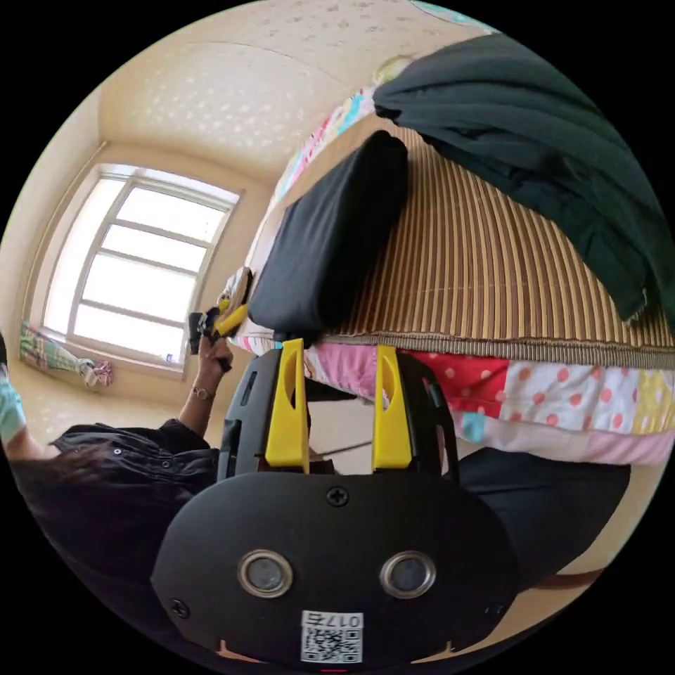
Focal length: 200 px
distance from camera to the spot at pixel (175, 243)? Use mm. Leave out the unit.
1350
How much farther from the viewer is the spot at pixel (352, 297) than the spot at pixel (420, 269)? Use mm. Leave out the unit.
52
The spot at pixel (301, 494) and the spot at pixel (418, 270): distance? Use mm. Leave out the unit.
164
From the camera's viewpoint, is the spot at pixel (418, 270) closer in than the spot at pixel (301, 494)? (yes/no)
No
From where this photo was taken, how far away is the spot at pixel (214, 245)? Use mm. Leave out the unit.
1446
In this picture, how far from the camera is the spot at pixel (424, 334)? Use mm. Leave out the unit.
134
distance the spot at pixel (214, 245) and the spot at pixel (352, 297)
Use mm. Leave out the unit.
1862
